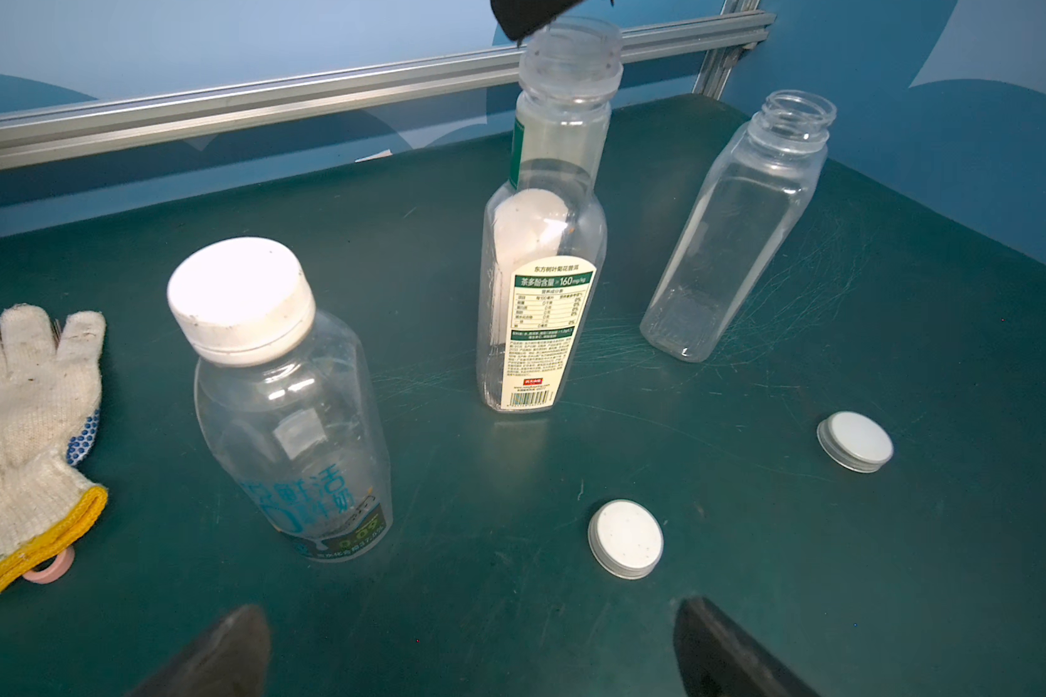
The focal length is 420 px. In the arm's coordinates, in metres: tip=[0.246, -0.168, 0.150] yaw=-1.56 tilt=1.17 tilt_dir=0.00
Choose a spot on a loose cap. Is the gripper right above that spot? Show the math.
Loose cap: pixel (625, 538)
Going straight down, the gripper lands at: (459, 684)
Gap right in the picture ≈ 0.091 m
Gap up in the picture ≈ 0.063 m
Picture right, in the arm's axes = (cos(yaw), sin(yaw)) = (cos(-1.56), sin(-1.56)) = (0.011, -1.000)
Picture up, in the arm's axes = (-sin(yaw), cos(yaw)) = (1.000, 0.011)
Move = gap right × picture right + gap up × picture up = 0.091 × (0.011, -1.000) + 0.063 × (1.000, 0.011) = (0.064, -0.090) m
Goal = tip + move = (0.246, -0.168) + (0.064, -0.090) = (0.310, -0.258) m
Length of the move = √(0.064² + (-0.090)²) = 0.110 m
Lined up (within 0.02 m)? 0.110 ≥ 0.02, so no
